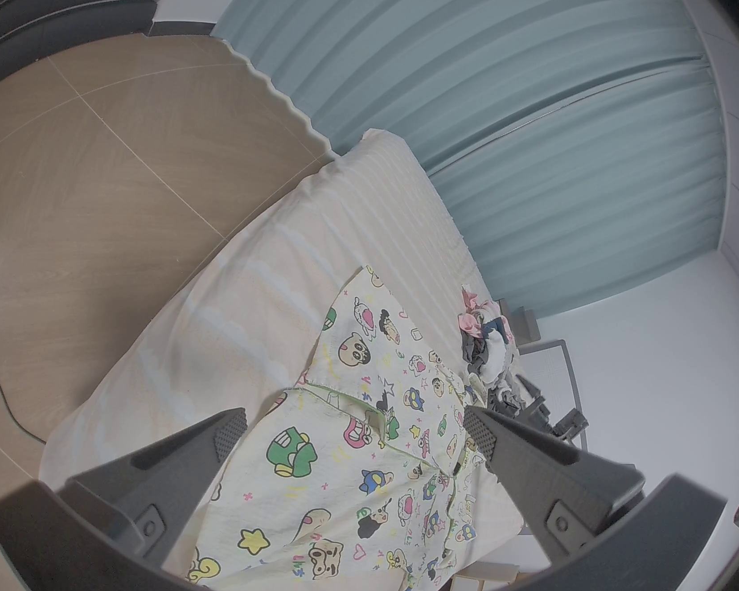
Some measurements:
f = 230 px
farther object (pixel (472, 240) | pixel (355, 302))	pixel (472, 240)
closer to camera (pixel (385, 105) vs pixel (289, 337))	pixel (289, 337)
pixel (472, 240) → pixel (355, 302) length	1516 millimetres
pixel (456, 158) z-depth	1173 millimetres
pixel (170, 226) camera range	493 millimetres
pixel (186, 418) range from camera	131 millimetres
